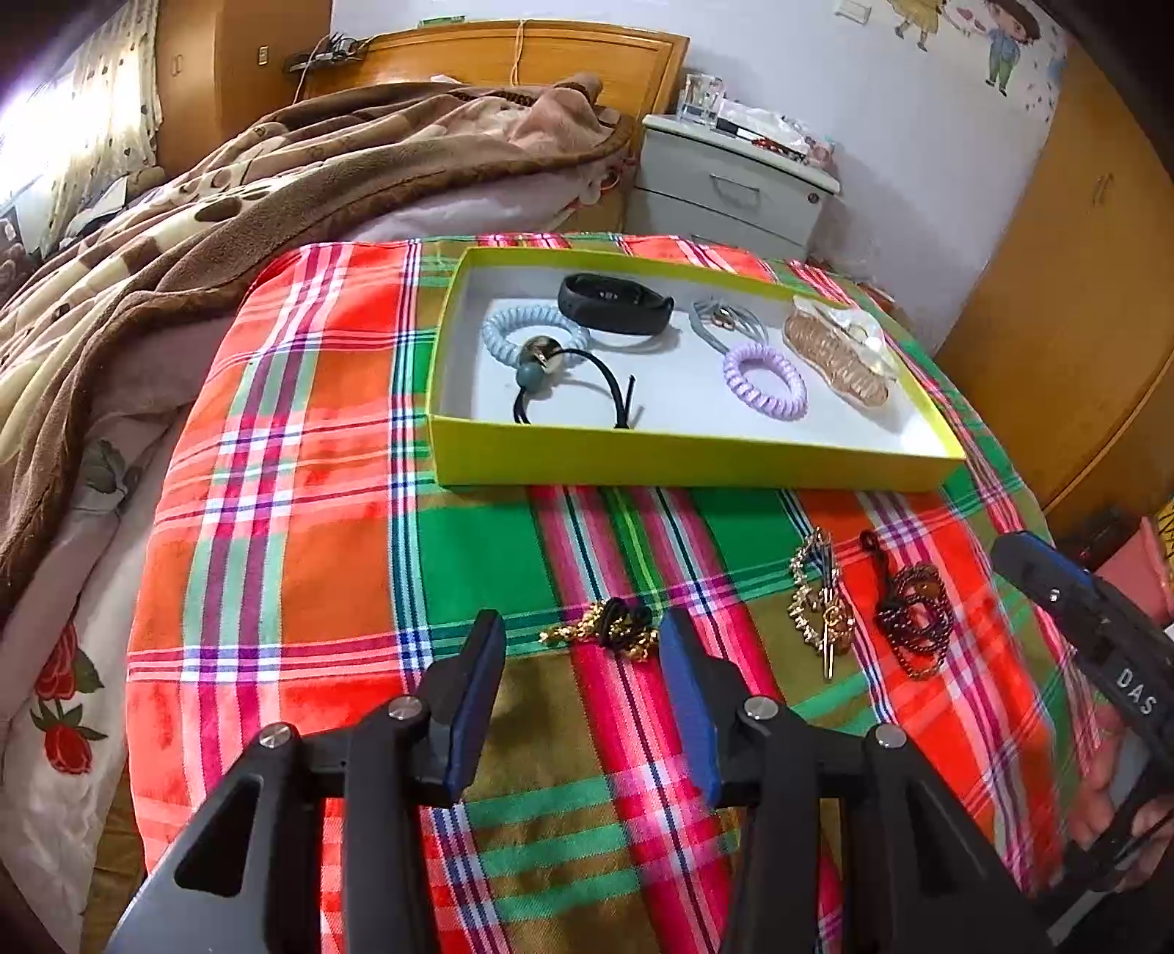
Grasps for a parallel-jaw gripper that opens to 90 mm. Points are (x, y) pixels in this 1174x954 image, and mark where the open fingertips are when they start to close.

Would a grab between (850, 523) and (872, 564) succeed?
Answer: No

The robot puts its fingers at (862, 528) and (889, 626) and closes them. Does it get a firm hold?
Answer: No

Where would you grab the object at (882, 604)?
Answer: [[839, 581], [906, 569]]

